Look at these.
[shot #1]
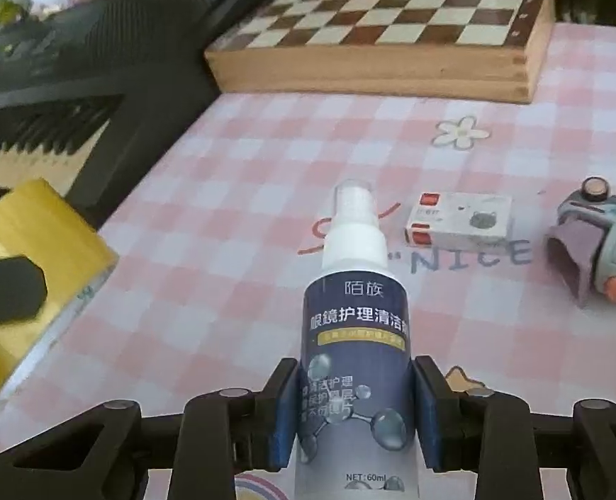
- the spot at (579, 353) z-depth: 211 mm
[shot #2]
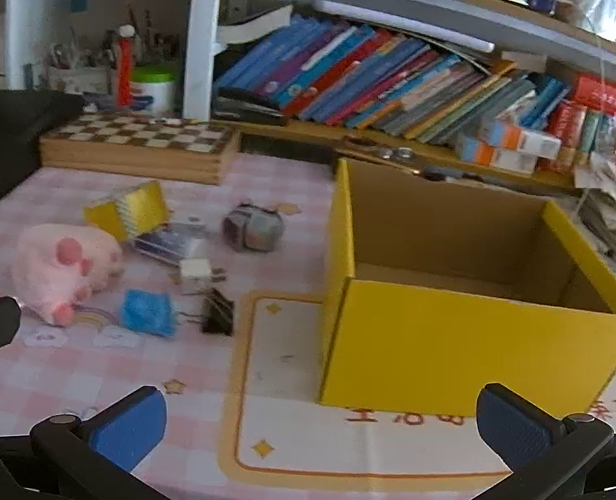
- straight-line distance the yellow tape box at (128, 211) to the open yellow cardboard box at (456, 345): 324 mm
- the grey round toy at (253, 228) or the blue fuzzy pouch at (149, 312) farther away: the grey round toy
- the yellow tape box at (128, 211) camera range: 443 mm
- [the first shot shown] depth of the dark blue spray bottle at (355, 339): 120 mm
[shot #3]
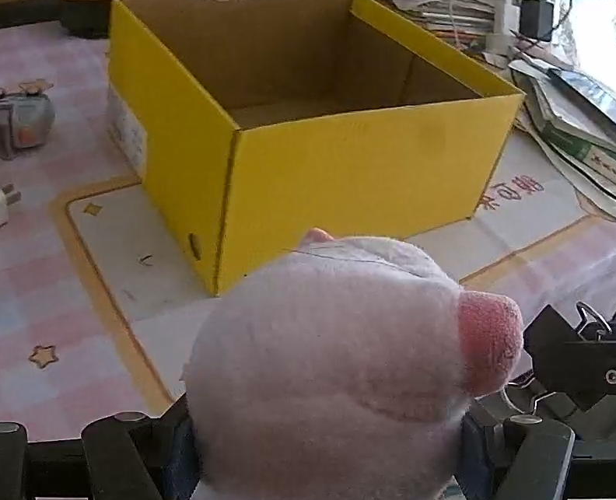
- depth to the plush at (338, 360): 103 mm
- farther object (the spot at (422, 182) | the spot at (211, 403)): the spot at (422, 182)
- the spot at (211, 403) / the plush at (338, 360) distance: 26 mm
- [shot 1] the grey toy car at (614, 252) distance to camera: 201 mm
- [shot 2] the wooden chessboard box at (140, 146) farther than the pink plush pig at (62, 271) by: 268 mm
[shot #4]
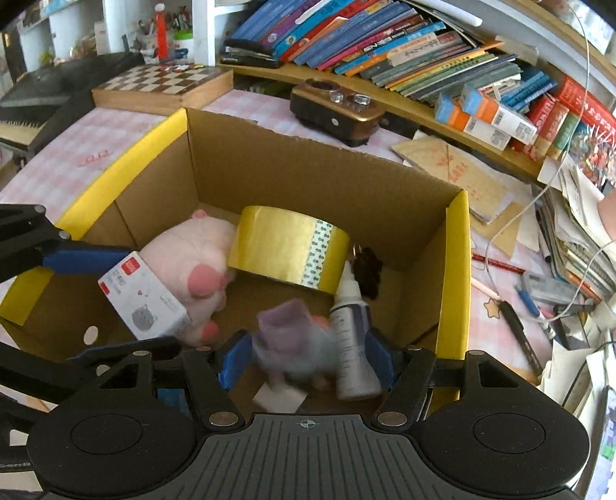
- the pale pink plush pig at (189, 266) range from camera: 162 mm
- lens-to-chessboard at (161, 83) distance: 381 mm
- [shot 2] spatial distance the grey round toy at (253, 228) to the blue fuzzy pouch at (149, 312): 160 mm
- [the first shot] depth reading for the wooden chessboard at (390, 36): 365 mm
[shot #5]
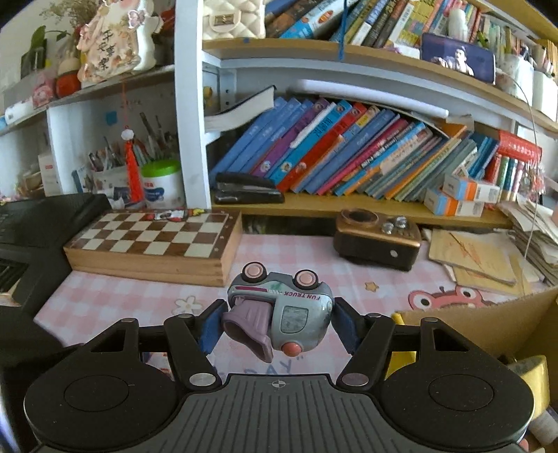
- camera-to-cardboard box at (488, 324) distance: 149 mm
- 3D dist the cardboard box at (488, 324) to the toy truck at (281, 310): 172 mm
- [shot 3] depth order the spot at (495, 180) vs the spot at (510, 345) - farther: the spot at (495, 180)
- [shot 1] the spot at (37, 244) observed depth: 152 mm
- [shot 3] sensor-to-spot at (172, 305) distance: 340 mm
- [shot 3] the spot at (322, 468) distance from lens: 103 mm
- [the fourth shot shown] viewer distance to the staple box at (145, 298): 129 mm
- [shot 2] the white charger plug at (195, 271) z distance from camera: 427 mm
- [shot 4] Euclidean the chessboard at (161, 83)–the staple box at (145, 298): 456 mm
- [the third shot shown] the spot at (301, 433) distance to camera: 102 mm
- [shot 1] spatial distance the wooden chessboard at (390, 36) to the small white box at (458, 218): 173 mm
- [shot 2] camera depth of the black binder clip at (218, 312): 405 mm
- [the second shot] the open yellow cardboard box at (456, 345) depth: 307 mm
